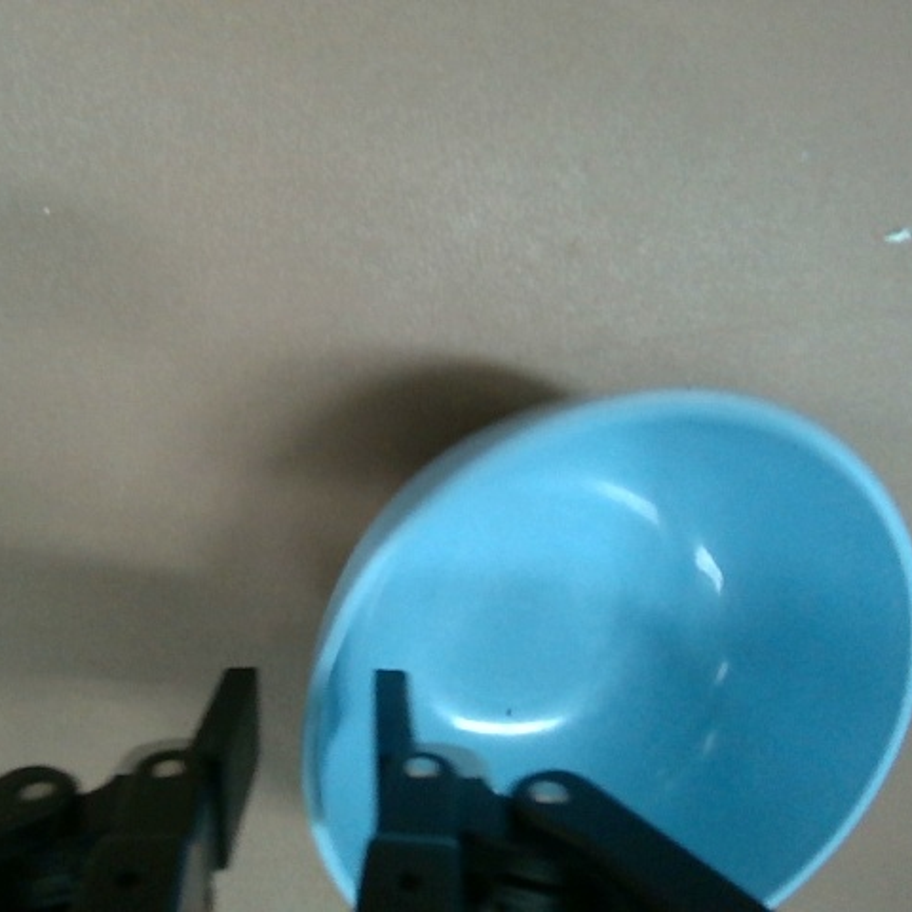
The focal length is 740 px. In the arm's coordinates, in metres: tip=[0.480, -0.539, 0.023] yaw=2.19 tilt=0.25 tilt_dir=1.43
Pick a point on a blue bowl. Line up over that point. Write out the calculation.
Blue bowl: pixel (650, 593)
Where the gripper would land: (313, 742)
Error right in the image: about 0.089 m
Error up in the image: about 0.021 m
Image right, in the arm's axes = (cos(yaw), sin(yaw)) = (cos(2.19), sin(2.19)) = (-0.580, 0.814)
Image up, in the arm's axes = (-sin(yaw), cos(yaw)) = (-0.814, -0.580)
Move = error right * image right + error up * image up = 0.089 * (-0.580, 0.814) + 0.021 * (-0.814, -0.580) = (-0.069, 0.060) m
Goal = tip + move = (0.480, -0.539) + (-0.069, 0.060) = (0.411, -0.479) m
Distance to move = sqrt((-0.069)^2 + 0.060^2) = 0.091 m
Lined up before moving (within 0.02 m)? 0.091 >= 0.02, so no
